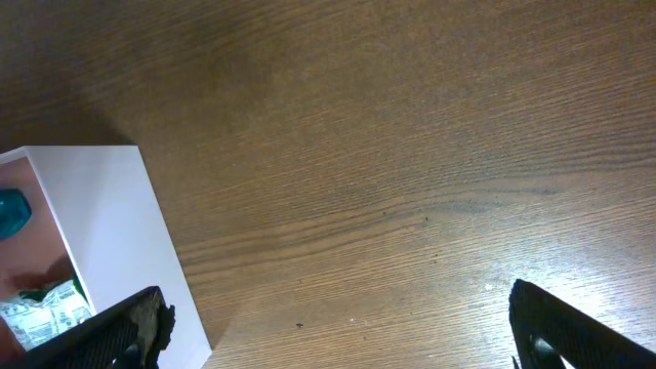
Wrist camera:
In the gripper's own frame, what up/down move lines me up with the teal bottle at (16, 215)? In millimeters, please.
70 millimeters down
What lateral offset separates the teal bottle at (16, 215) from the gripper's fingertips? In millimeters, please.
262 millimeters to the left
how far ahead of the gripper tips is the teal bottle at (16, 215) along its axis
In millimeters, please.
around 169 millimeters
